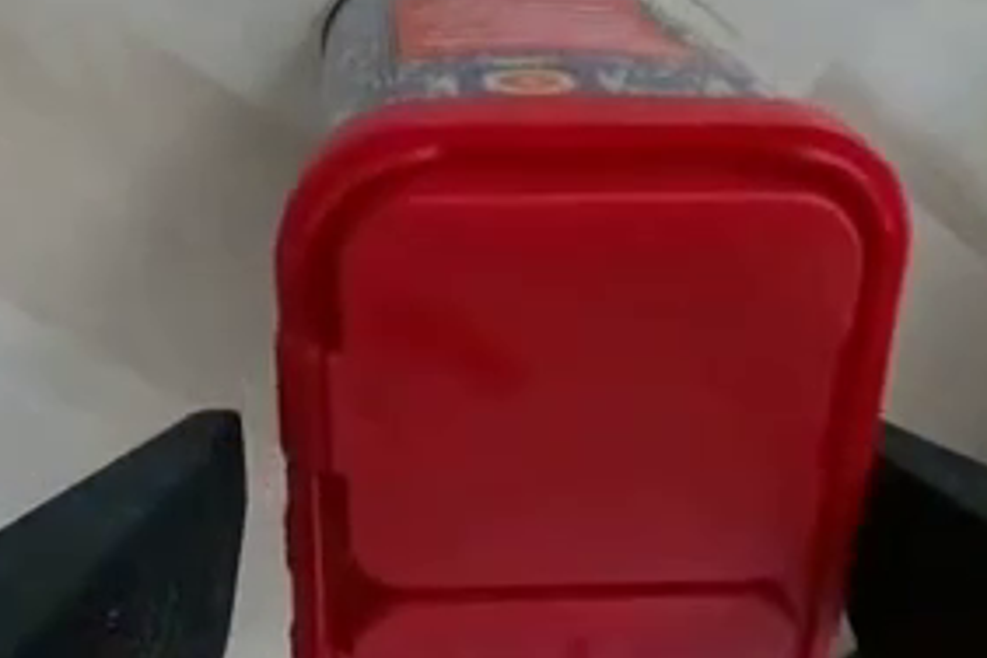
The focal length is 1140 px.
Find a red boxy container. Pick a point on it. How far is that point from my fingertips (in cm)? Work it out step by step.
Where the fingertips would meet: pixel (542, 459), depth ≈ 10.9 cm
Red boxy container: pixel (593, 239), depth ≈ 8.0 cm
Ahead = object depth - fingertip depth = 8.0 - 10.9 = -2.9 cm
Right of the fingertips ≈ 0.1 cm
Down from the fingertips ≈ -2.0 cm
Distance = √(ahead² + right² + down²) = √((-2.9)² + 0.1² + (-2.0)²) = 3.5 cm
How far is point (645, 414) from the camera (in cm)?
8.6
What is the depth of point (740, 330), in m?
0.083
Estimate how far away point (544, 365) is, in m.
0.083
